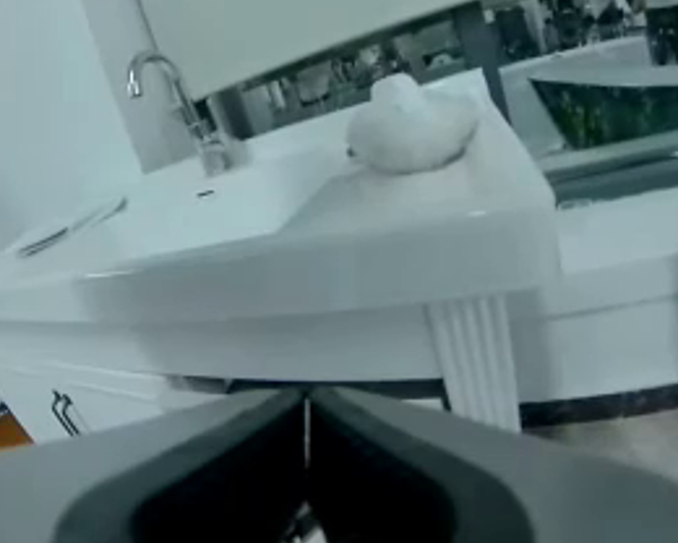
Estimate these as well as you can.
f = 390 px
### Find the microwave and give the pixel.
This image doesn't seem to have a microwave in it.

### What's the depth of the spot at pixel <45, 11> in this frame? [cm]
Around 68.7 centimetres.

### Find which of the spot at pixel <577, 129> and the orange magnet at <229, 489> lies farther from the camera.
There isn't an orange magnet in this view.

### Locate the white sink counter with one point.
<256, 249>

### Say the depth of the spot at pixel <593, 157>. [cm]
Around 102.2 centimetres.

